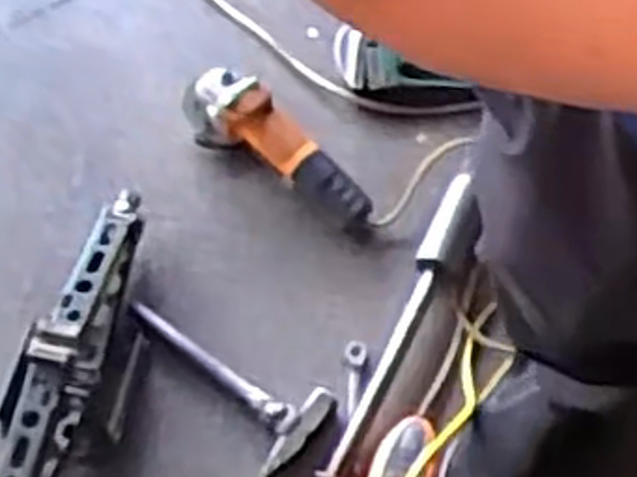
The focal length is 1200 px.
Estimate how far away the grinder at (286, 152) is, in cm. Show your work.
Endpoints: (186, 94), (374, 208)
Actual size ≈ 25.8 cm
Apparent size = √((374 − 186)² + (208 − 94)²) = 220 px
Depth = focal length × actual size / apparent size = 1200 × 25.8 / 220 = 140.7 cm
